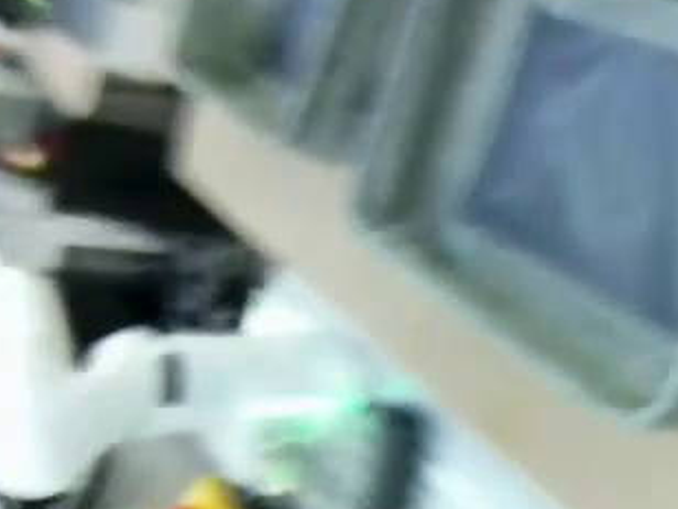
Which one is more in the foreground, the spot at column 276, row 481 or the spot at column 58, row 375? The spot at column 58, row 375
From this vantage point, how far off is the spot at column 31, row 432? 72.5 cm
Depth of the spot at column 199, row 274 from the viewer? 284.5 cm
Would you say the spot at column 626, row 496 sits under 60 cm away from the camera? Yes
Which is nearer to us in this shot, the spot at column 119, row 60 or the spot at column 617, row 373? The spot at column 617, row 373
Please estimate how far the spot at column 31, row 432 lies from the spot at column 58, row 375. 6.1 cm
